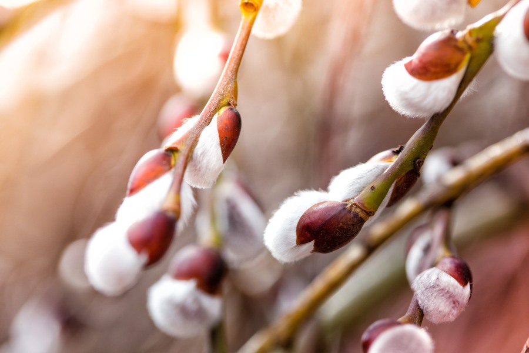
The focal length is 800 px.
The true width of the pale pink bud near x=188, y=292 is 1 centimeter.
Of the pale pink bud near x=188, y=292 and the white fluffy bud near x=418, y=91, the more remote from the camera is the pale pink bud.
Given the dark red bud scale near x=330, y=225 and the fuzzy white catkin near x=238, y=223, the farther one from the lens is the fuzzy white catkin.
